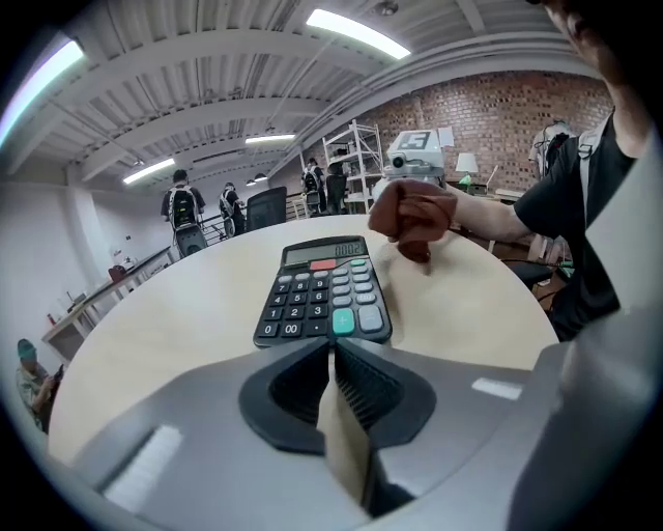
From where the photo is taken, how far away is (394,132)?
2.16m

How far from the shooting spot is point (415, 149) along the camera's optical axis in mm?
191

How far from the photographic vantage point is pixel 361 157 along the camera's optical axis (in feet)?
7.71

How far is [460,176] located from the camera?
1708 mm

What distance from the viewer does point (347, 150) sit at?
8.922 ft

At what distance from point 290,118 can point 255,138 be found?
3.441 feet

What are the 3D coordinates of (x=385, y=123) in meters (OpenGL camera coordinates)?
(1.026, 2.514, -2.185)

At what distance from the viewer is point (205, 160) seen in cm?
338.8

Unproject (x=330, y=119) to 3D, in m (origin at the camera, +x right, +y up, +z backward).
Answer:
(0.039, 3.450, -2.994)

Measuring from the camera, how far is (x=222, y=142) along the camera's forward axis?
3136 millimetres

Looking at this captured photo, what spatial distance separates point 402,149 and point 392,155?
0.02m

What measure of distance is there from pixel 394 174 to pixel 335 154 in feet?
11.05

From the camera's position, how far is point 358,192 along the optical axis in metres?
3.22

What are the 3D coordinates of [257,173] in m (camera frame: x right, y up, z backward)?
(-2.678, 3.301, -5.056)

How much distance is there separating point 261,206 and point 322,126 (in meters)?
3.69

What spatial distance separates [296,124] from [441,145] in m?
3.76

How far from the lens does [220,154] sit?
3391 mm
